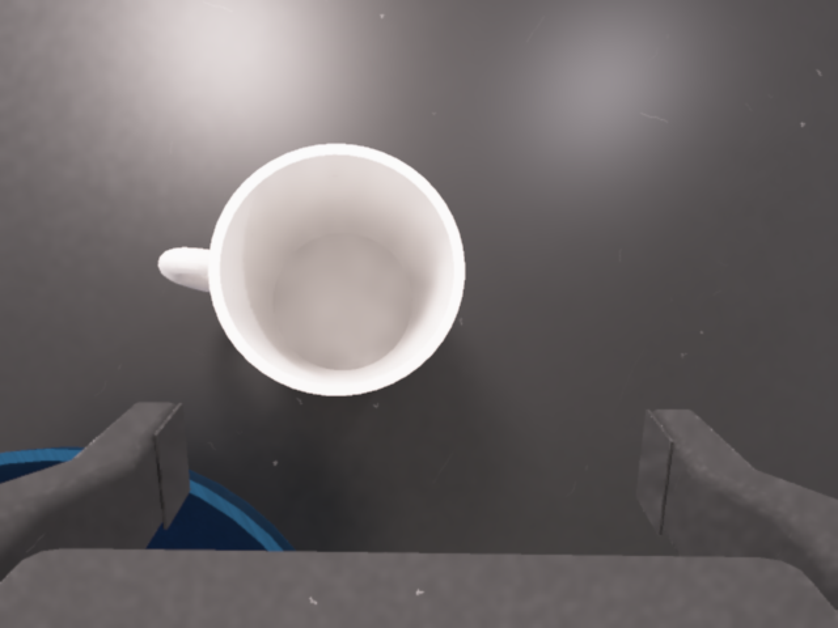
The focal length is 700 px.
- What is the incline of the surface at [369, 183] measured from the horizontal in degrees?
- 88 deg
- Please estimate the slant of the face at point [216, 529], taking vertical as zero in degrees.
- 39 deg
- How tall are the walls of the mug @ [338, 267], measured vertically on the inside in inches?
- 4.4 inches
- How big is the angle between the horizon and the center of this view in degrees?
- 82 deg
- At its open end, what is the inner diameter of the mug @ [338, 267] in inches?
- 3.4 inches
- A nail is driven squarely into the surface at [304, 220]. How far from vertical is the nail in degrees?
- 85 deg
